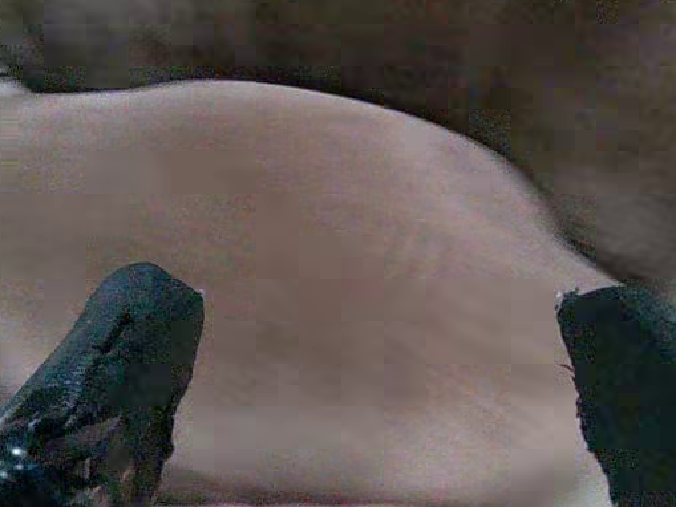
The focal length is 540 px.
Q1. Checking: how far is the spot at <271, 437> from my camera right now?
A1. Approximately 0.309 m.

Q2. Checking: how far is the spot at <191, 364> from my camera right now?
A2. Approximately 0.097 m.

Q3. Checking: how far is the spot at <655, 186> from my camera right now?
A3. Approximately 0.397 m.

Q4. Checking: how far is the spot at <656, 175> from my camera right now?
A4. Approximately 0.394 m.

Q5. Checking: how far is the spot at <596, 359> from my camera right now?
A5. Approximately 0.091 m.

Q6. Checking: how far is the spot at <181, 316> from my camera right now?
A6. Approximately 0.089 m.

